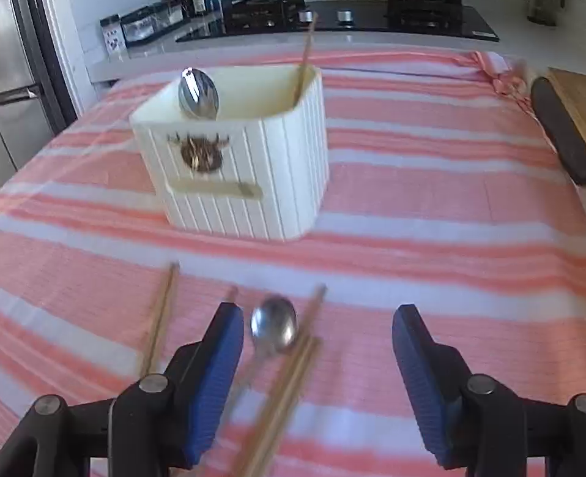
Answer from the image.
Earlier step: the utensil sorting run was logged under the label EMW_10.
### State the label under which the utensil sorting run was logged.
The utensil sorting run was logged under the label EMW_10.

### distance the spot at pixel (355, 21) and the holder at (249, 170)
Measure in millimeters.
627

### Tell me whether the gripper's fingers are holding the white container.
No, they aren't.

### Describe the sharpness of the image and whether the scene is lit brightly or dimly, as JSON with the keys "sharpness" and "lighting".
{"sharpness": "somewhat blurry", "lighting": "bright"}

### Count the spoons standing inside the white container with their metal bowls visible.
There is one spoon with its metal bowl visible in the container.

